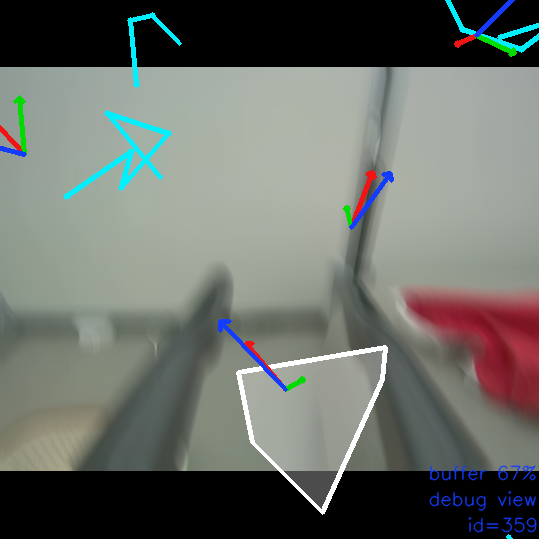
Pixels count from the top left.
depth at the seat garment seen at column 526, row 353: 21 cm.
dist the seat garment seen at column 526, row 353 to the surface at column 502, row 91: 60 cm.
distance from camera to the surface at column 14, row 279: 73 cm.
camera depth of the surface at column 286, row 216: 65 cm.
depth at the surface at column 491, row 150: 57 cm.
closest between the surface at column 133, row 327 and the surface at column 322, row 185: The surface at column 322, row 185.
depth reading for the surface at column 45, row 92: 52 cm.
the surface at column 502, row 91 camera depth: 51 cm.
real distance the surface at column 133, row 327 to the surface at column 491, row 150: 106 cm.
